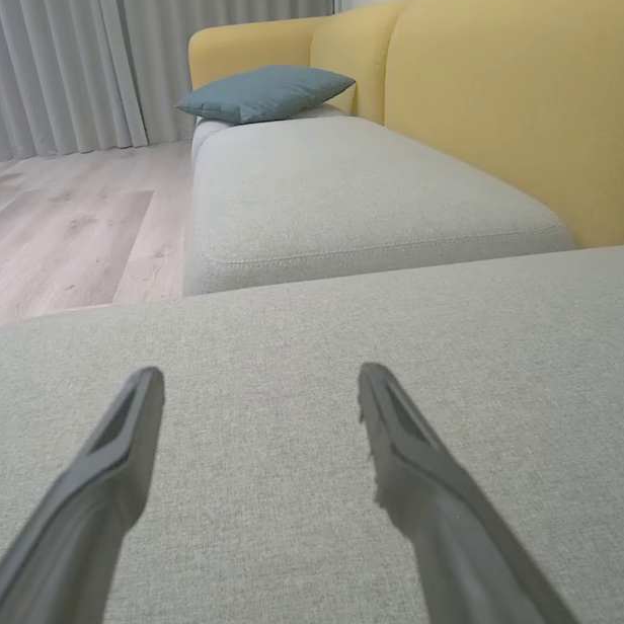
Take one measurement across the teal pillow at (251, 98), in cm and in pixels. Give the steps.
Physical size ≈ 53.2 cm
Endpoints: (194, 114), (338, 75)
Apparent size = √((338 - 194)² + (114 - 75)²) = 149 px
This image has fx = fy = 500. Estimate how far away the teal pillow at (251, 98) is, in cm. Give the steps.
Depth = focal length × physical size / apparent size = 500 × 53.2 / 149 = 178.5 cm
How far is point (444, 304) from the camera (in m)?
0.418
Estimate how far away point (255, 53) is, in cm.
258.9
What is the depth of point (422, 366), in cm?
34.3
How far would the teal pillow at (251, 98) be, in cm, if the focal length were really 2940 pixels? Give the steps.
Depth = focal length × physical size / apparent size = 2940 × 53.2 / 149 = 1049.7 cm
